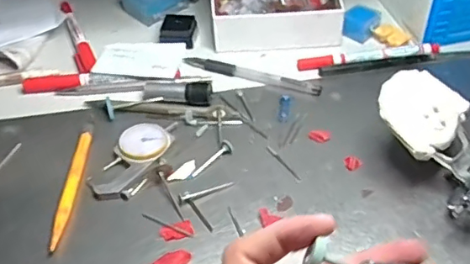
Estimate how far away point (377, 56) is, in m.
0.512
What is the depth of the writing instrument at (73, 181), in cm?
40.5
